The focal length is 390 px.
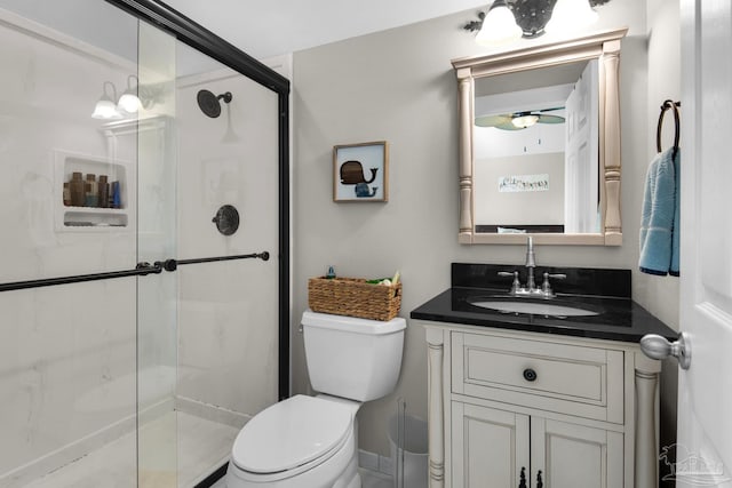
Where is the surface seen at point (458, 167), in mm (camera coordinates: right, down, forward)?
(404, -336, 1729)

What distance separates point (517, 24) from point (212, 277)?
1.64 meters

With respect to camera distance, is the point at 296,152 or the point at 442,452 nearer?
the point at 442,452

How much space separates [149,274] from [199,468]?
0.91 metres

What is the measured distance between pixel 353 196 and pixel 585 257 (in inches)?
41.0

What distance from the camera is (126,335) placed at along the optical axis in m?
1.39

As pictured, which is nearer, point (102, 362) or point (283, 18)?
point (102, 362)

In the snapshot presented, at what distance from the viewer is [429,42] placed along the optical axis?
1787mm

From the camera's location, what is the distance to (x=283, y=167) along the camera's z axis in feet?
6.78

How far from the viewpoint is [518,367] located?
1177 mm

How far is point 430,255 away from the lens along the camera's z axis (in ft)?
5.89

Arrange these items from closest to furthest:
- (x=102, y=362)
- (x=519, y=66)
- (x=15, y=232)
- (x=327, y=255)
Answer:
(x=15, y=232), (x=102, y=362), (x=519, y=66), (x=327, y=255)

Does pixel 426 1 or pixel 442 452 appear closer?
pixel 442 452

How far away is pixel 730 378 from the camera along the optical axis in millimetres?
462

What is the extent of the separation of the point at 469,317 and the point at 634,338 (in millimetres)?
425

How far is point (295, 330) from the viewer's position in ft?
7.02

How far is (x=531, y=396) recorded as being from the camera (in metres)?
1.16

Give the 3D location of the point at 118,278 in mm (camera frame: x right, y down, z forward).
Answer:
(-852, 118, 1354)

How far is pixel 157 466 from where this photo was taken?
4.71ft

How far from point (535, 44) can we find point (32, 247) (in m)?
1.91

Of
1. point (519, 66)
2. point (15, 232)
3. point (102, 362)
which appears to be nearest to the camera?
point (15, 232)

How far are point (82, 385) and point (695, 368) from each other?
164 cm

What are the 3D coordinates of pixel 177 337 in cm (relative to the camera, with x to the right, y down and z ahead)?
(-74, 37, 155)
